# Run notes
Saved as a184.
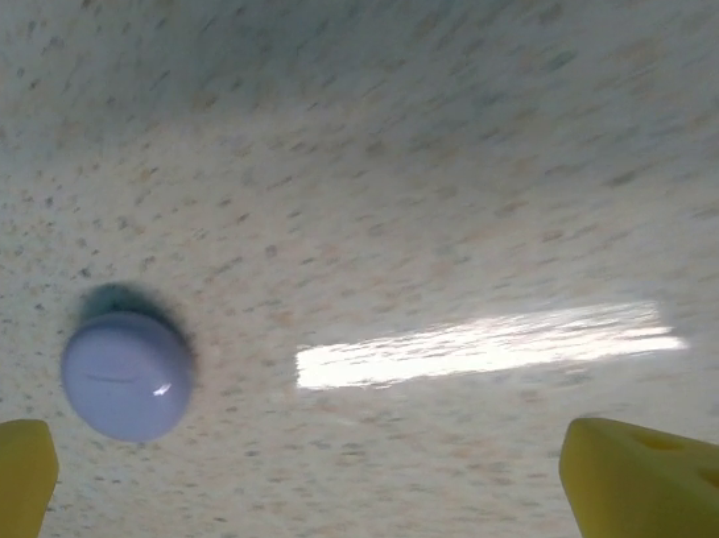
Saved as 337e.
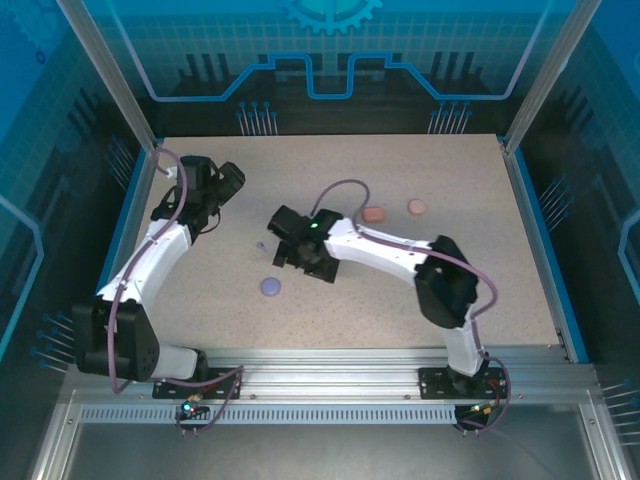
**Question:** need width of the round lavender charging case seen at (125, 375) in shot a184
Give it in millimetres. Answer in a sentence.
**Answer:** In reality, the round lavender charging case seen at (125, 375) in shot a184 is 47 mm wide.

